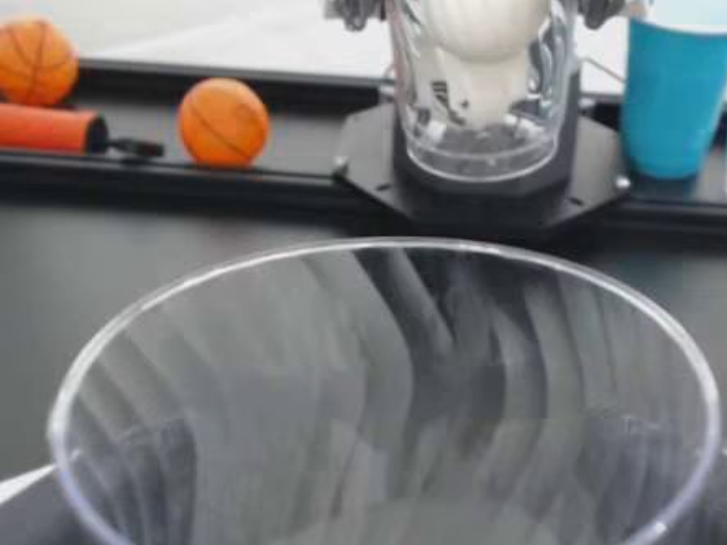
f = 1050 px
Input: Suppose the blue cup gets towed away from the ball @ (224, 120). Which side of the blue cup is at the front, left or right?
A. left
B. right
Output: B. right
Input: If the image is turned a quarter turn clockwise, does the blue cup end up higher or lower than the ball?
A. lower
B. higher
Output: A. lower
